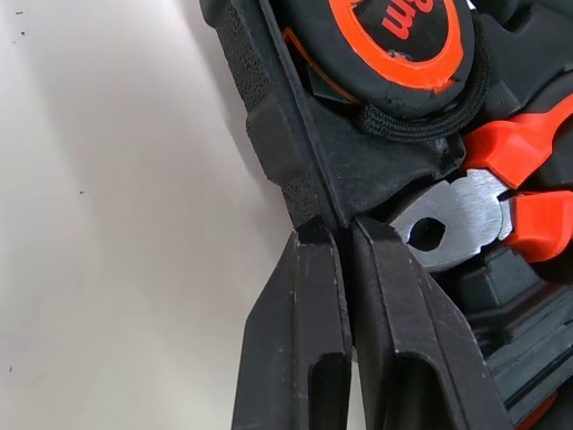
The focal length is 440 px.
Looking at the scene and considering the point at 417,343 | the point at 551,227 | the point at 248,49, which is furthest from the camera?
the point at 551,227

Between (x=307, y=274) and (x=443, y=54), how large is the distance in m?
0.07

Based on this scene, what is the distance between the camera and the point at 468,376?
0.195 ft

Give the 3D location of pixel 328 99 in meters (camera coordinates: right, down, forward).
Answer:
(0.010, -0.027, 0.100)

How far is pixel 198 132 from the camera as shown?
0.12 meters

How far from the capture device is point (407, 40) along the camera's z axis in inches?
4.11

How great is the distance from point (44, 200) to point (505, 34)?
13.4 centimetres

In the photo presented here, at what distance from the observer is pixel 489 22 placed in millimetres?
123

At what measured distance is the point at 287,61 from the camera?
0.302 feet

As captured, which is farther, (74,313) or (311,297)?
(74,313)

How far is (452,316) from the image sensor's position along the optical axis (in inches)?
2.65

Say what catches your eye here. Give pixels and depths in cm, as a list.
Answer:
- round tape measure (392, 12): 10.3 cm

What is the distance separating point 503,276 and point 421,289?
0.05m

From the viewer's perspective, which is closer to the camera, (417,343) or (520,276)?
(417,343)

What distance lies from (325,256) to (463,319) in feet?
0.08

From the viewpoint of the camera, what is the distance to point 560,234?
0.11 meters

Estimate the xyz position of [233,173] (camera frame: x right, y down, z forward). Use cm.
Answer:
(-1.5, -1.2, 12.6)

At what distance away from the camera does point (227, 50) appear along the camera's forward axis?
0.10 metres
